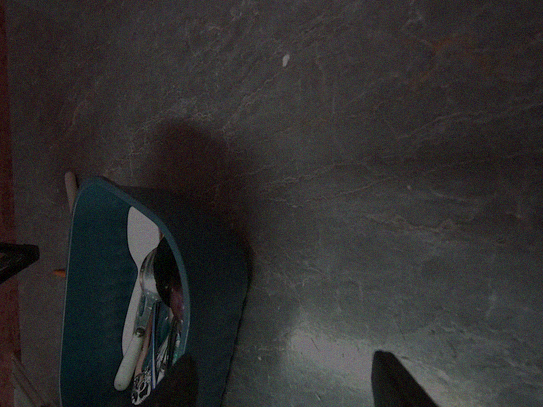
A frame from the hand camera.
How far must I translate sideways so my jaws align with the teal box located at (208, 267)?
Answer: Around 47 mm left.
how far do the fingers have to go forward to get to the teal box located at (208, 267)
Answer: Something like 78 mm.
